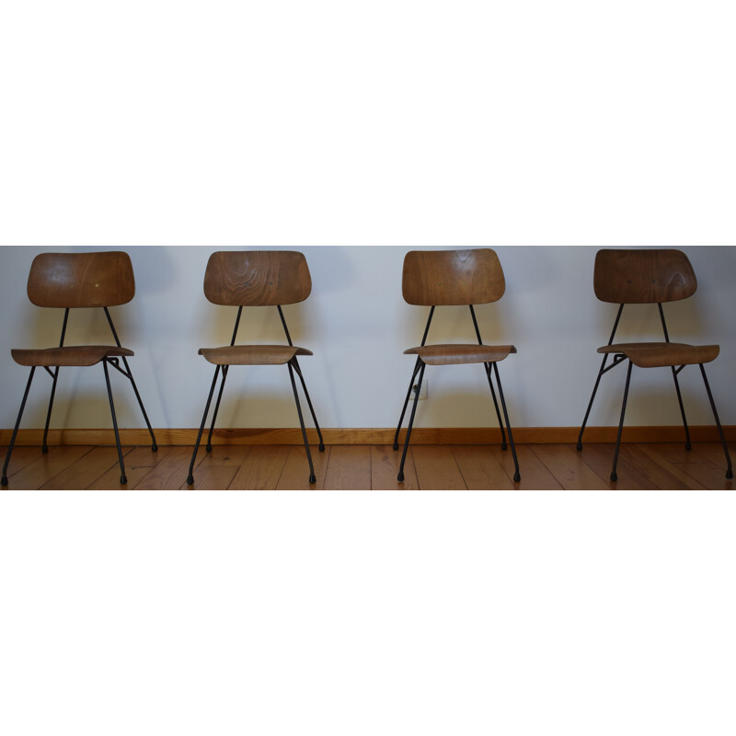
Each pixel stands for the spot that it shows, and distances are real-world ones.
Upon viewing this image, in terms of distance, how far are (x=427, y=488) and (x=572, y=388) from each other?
40.5 inches

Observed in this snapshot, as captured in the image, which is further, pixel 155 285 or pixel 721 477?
pixel 155 285

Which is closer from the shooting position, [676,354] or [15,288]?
[676,354]

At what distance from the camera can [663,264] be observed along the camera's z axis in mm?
2885

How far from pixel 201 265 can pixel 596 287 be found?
5.70 feet

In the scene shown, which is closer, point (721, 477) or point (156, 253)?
point (721, 477)

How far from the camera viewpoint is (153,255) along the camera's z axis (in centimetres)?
305

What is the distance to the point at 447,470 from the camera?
8.70 feet

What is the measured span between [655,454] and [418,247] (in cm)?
135

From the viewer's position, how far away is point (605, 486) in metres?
2.43

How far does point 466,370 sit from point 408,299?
0.49 meters

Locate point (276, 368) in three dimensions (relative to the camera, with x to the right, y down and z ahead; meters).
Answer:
(-0.42, 0.00, 3.11)

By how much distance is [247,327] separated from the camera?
3078 millimetres

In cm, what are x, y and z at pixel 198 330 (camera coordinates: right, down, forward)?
(-77, -17, 308)

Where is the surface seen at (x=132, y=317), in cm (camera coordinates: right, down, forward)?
(-108, -23, 309)

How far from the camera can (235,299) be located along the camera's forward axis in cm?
285

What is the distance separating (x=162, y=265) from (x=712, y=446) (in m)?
2.59

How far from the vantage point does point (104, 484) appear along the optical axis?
2.50m

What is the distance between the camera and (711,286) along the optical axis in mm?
3047

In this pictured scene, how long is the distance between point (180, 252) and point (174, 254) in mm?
32

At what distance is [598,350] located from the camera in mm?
2744
